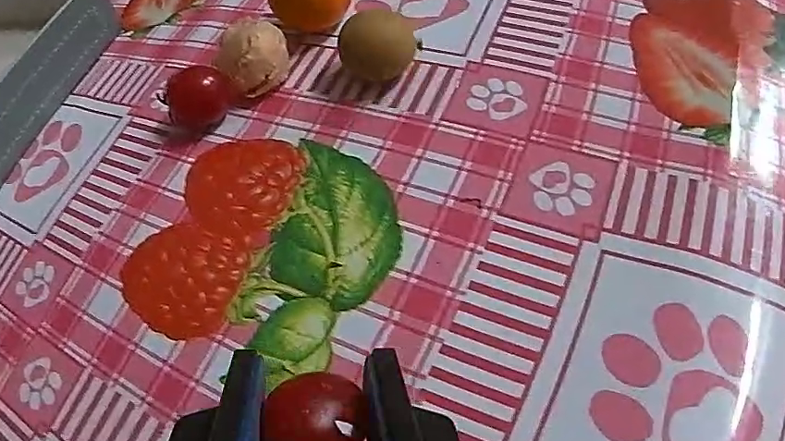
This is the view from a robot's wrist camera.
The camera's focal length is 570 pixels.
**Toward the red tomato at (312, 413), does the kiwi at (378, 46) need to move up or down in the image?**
down

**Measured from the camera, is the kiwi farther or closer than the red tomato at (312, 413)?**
farther

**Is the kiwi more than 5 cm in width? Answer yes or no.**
no

